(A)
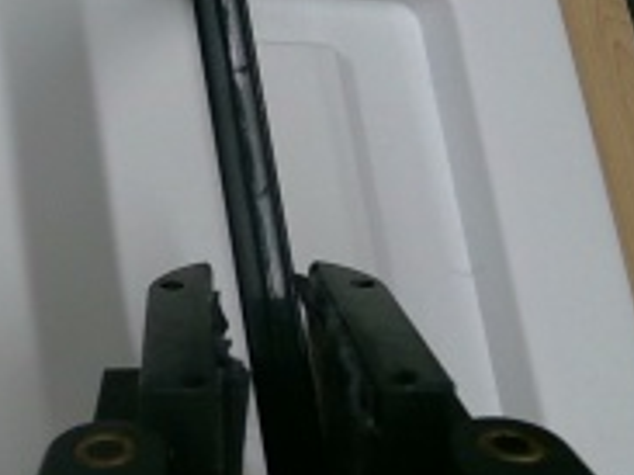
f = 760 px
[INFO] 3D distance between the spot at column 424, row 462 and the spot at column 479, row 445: 0.7 cm
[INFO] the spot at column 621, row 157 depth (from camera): 42.2 cm
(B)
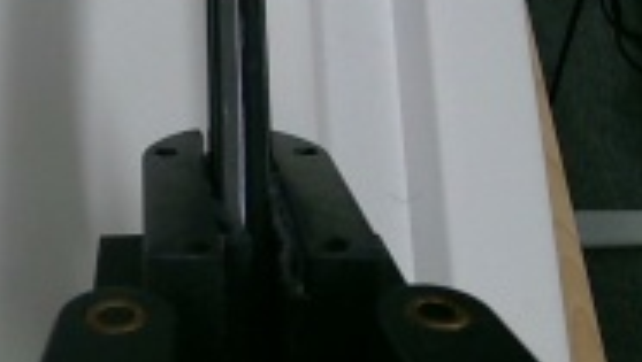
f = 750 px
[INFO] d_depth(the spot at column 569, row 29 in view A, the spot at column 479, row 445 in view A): 35.4 cm
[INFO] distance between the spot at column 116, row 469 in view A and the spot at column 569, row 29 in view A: 41.3 cm
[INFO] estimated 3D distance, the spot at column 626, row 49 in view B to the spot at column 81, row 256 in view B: 175.9 cm
